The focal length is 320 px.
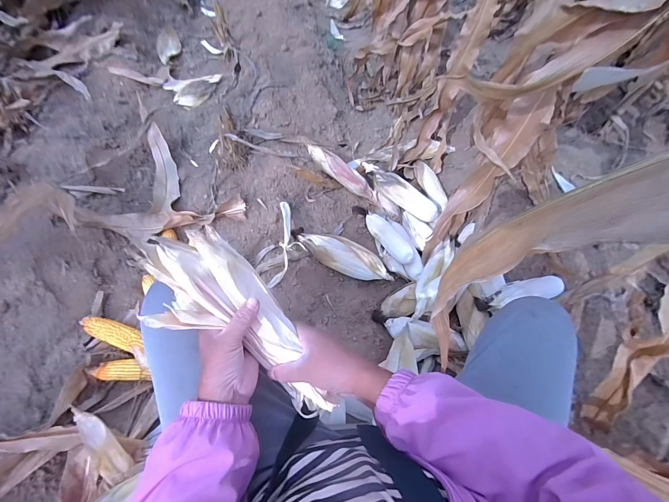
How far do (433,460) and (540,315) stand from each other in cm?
32.6

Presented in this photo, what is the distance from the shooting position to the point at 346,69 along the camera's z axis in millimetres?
1574

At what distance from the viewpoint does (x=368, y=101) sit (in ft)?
4.888

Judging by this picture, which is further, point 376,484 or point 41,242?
point 41,242

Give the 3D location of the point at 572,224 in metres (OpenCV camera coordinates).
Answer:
(0.129, -0.014, 0.173)

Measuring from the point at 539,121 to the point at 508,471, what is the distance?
745 mm

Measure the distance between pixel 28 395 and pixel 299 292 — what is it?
0.707 m

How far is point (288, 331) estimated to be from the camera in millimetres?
406

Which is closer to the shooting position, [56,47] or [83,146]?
[83,146]

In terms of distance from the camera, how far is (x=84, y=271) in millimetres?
951

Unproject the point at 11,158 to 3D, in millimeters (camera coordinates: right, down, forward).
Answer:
(-1159, -333, 1148)

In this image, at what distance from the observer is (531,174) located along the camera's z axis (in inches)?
40.35

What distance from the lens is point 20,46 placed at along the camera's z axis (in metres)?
1.322

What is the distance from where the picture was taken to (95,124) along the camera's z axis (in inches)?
47.14

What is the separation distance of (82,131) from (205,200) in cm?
53.2

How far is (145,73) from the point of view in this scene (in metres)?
1.396

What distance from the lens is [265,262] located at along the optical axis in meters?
0.934

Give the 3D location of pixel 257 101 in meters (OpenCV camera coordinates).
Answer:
(-0.309, -0.602, 1.286)

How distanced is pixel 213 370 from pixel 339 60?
1640mm

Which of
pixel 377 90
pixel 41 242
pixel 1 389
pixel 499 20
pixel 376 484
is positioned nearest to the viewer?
pixel 376 484

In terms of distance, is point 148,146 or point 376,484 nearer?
point 376,484

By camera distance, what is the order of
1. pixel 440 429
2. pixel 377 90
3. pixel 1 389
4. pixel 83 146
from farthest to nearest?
pixel 377 90 > pixel 83 146 > pixel 1 389 > pixel 440 429

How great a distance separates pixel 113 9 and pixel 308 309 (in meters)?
1.827
